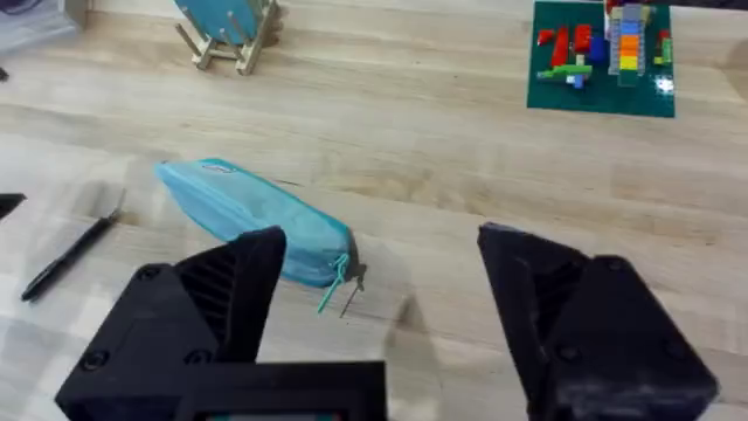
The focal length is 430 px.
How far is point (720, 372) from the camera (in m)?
0.388
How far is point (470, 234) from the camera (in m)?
0.464
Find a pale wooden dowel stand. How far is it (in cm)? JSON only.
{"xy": [206, 52], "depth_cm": 59.1}
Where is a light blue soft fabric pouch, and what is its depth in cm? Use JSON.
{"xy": [235, 204], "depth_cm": 42.1}
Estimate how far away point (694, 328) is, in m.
0.403
